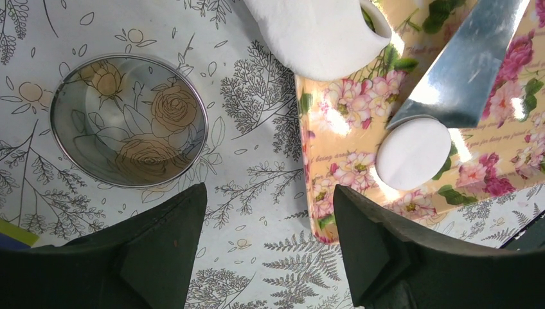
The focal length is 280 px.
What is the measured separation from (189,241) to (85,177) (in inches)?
3.94

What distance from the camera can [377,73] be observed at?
0.622 feet

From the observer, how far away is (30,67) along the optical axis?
14.5 centimetres

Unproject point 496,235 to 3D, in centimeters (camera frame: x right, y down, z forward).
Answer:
(24.3, 8.5, 29.8)

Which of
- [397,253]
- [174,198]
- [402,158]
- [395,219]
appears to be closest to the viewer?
[397,253]

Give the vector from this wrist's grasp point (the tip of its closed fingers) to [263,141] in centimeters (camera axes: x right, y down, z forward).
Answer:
(-0.5, -2.9, 4.3)

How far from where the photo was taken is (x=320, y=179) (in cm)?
21.1

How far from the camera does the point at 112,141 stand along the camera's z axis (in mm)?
168

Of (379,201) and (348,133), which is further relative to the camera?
(379,201)

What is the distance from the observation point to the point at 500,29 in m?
0.173

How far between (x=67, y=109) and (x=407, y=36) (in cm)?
21.4

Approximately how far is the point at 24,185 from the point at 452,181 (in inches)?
12.67

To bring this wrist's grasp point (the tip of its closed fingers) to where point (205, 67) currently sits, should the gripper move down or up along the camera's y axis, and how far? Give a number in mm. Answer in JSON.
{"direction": "up", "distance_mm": 73}

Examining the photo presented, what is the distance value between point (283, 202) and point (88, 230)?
0.137m

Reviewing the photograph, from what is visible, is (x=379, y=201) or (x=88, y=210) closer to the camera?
(x=88, y=210)

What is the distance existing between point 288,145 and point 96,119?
0.122m

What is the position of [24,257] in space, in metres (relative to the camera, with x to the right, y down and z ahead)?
(-0.038, 0.015, 0.042)

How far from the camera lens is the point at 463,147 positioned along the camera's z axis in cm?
23.3

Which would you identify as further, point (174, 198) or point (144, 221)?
point (174, 198)

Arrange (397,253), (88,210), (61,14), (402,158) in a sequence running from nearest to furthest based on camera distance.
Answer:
(397,253)
(61,14)
(88,210)
(402,158)

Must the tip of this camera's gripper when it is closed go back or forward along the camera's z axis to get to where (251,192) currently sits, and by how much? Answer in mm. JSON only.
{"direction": "forward", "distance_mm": 55}

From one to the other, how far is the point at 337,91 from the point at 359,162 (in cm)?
6.0

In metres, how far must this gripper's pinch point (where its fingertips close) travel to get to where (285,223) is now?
0.082

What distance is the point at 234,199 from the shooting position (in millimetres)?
204

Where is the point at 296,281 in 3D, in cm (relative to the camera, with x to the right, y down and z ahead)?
(2.1, 11.2, 24.9)

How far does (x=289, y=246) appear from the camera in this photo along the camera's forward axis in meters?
0.232

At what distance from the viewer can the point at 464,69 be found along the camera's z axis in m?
0.186
